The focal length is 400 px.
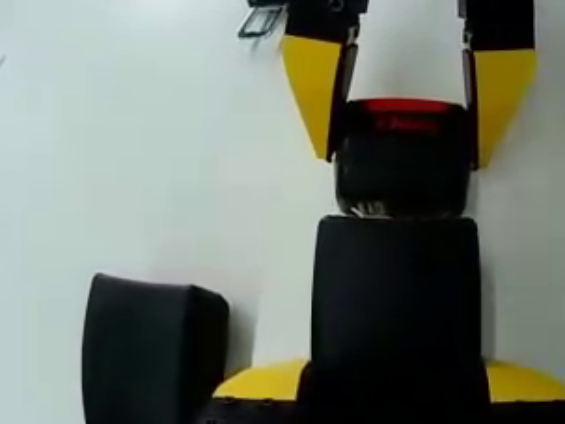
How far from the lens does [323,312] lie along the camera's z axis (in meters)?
0.11

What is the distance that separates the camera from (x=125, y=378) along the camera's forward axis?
11.9 cm

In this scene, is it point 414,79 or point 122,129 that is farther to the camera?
point 122,129

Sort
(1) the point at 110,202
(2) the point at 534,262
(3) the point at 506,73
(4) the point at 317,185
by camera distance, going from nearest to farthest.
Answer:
(3) the point at 506,73
(2) the point at 534,262
(4) the point at 317,185
(1) the point at 110,202

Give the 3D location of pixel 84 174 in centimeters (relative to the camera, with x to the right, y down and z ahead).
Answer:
(-11.6, -1.8, 20.9)

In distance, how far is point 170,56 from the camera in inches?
9.40

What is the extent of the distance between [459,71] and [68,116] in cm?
24.9

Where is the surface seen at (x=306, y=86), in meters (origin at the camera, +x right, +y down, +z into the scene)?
(0.007, -0.043, 0.134)

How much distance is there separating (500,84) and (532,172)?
2.21 inches

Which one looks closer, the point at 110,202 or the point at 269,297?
the point at 269,297

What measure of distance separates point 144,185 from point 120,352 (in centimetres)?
9.3

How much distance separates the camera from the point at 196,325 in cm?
12.5

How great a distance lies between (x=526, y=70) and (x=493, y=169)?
0.182ft

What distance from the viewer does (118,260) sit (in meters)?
0.18

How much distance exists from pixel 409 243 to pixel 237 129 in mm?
115

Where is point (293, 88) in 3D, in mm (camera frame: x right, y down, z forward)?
(3, -43, 136)

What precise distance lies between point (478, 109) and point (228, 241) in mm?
111

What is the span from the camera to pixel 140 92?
0.23 meters

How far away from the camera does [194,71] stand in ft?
0.74

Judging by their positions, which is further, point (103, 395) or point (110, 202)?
point (110, 202)

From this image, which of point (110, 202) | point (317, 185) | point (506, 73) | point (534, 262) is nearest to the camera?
point (506, 73)

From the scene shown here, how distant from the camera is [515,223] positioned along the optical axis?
0.452 ft

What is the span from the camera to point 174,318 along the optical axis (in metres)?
0.12
